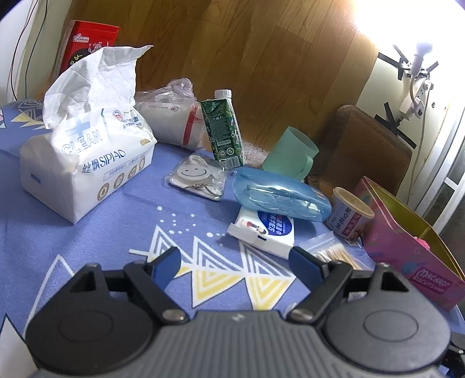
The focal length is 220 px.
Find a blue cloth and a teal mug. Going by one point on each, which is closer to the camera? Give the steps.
Blue cloth: at (147, 215), depth ≈ 19.0 cm
Teal mug: at (291, 156), depth ≈ 39.3 cm
Comparison: 19.0 < 39.3
Answer: blue cloth
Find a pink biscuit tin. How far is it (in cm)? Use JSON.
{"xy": [391, 231], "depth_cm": 26.0}
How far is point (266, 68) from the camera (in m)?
0.400
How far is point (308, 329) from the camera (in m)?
0.052
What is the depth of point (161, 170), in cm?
27.2
